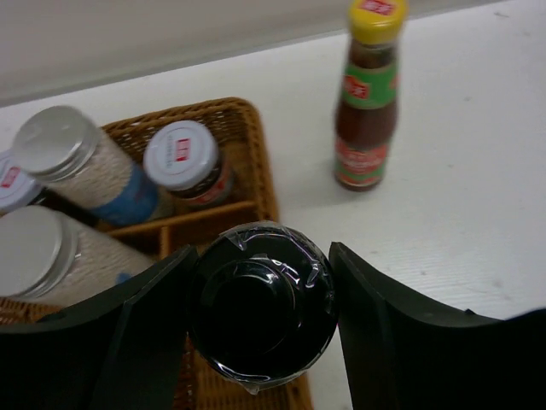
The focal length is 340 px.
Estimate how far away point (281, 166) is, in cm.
37.8
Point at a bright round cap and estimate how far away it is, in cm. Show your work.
Pixel: (376, 20)
Opposite edges: (350, 22), (403, 22)
Span in pixels = 403 - 350 = 53 px
Physical span ~ 2.9 cm
Depth = focal length * physical span / span in pixels = 340 * 2.9 / 53 = 18.6 cm
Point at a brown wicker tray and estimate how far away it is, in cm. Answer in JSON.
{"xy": [232, 120], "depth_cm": 36.0}
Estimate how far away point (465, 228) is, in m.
0.318
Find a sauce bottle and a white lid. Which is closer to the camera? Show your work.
Sauce bottle: at (367, 115), depth ~ 24.2 cm
White lid: at (181, 155), depth ~ 27.7 cm
Depths: 24.2 < 27.7
Answer: sauce bottle
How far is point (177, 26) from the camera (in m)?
0.455
